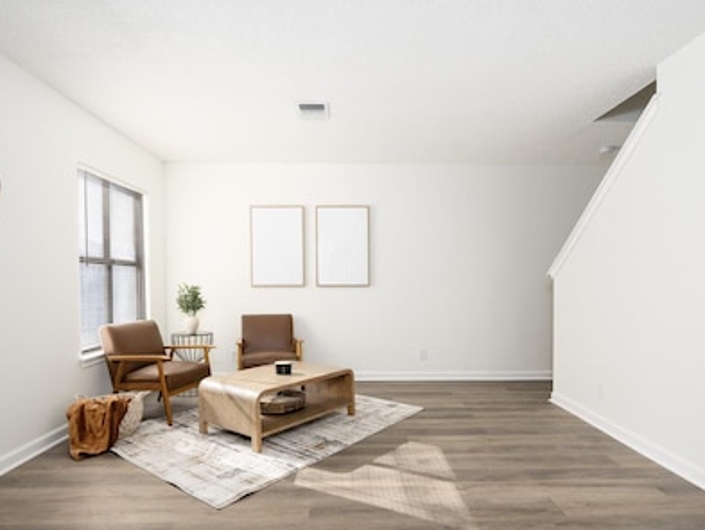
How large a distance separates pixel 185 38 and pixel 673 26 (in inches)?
111

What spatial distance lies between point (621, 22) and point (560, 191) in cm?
307

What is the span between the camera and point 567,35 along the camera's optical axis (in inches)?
101

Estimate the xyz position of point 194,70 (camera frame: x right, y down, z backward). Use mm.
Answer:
(-1077, -1304, -2928)

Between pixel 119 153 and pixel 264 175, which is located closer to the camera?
pixel 119 153

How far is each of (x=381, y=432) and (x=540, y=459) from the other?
1.16 metres

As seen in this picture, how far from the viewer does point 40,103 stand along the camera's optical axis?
3083 millimetres

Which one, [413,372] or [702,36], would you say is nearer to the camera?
[702,36]

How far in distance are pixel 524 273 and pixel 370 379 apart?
2331 mm

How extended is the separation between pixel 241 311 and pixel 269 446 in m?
2.45

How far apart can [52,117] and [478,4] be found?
306cm

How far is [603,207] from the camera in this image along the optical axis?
338 centimetres

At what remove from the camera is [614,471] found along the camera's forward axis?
2522mm

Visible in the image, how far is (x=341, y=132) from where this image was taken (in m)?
4.12

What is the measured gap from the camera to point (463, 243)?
206 inches

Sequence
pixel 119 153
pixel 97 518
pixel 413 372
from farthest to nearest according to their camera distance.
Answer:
pixel 413 372 > pixel 119 153 > pixel 97 518

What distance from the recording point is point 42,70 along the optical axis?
2.96 m

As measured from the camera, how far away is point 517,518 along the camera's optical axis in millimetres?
2000

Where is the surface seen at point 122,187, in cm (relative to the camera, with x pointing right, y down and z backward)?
(-242, -79, -445)

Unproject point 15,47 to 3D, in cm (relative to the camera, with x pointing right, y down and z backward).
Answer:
(-209, -133, -267)

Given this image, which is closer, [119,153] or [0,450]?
[0,450]

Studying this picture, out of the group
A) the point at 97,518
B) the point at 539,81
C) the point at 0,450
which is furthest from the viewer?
the point at 539,81

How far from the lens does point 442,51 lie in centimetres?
272
